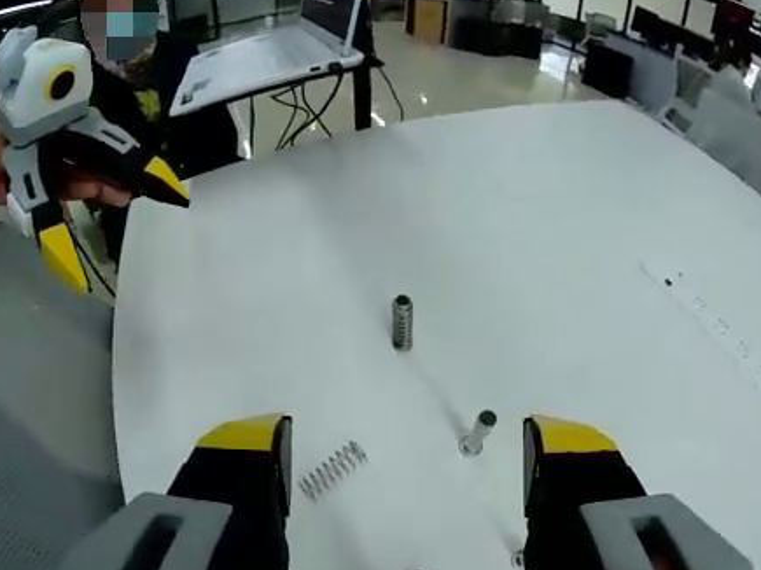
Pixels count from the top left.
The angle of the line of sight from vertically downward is 42°.
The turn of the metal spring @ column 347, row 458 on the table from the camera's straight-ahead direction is 49°.
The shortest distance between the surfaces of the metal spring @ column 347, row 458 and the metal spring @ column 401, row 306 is 88 mm.
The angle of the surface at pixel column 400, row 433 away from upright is 90°.
